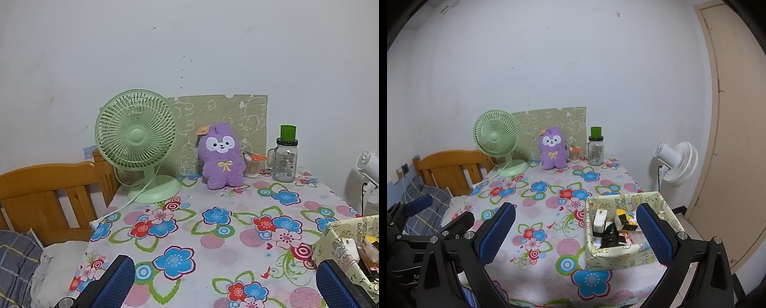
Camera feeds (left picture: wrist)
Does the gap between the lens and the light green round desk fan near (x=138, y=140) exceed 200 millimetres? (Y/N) Y.
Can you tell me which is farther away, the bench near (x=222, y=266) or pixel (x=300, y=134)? Pixel (x=300, y=134).
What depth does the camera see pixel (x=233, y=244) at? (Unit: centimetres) 41.7 centimetres.
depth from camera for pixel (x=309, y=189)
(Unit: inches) 24.2 inches.
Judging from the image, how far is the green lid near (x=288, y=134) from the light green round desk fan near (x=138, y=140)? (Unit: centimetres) 44.8 centimetres.
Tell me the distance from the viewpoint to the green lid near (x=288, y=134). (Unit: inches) 25.3 inches.
